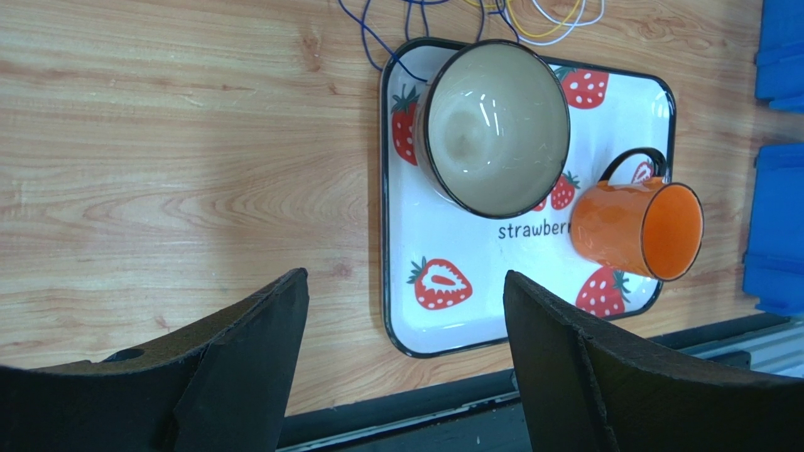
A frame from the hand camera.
<question>Getting the orange mug to the tray @ x=442, y=322 means moving it which way on screen, right or left?</question>
<answer>Left.</answer>
<question>Moving the tray @ x=442, y=322 toward the orange mug: up or down, as seen in the picture?</question>
<answer>Up.</answer>
<question>Would you say the orange mug is narrower than 20 cm? Return a boolean.</question>
<answer>True</answer>
